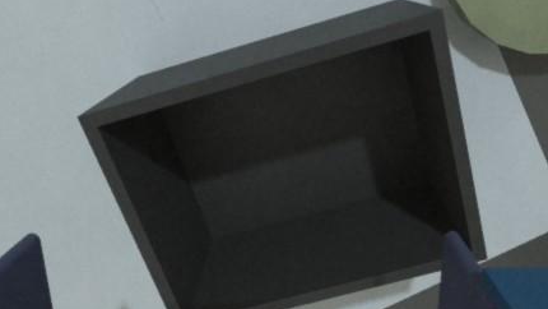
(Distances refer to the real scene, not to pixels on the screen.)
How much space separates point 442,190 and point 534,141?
5.4cm

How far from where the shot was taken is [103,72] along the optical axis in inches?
7.88

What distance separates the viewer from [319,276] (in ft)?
0.55

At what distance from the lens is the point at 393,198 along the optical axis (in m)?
0.20

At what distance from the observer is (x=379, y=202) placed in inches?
8.01

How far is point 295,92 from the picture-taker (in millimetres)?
196

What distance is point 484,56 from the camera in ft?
0.63

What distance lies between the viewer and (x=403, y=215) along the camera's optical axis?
7.40 inches

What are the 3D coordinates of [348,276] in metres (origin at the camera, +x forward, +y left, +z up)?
(0.163, -0.024, -0.040)

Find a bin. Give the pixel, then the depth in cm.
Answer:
(293, 165), 20.6 cm

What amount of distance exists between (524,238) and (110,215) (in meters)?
0.18

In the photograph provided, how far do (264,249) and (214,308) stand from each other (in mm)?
35

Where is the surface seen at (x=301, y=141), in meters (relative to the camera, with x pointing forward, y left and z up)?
(0.203, -0.011, 0.005)

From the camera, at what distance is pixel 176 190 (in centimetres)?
19.3
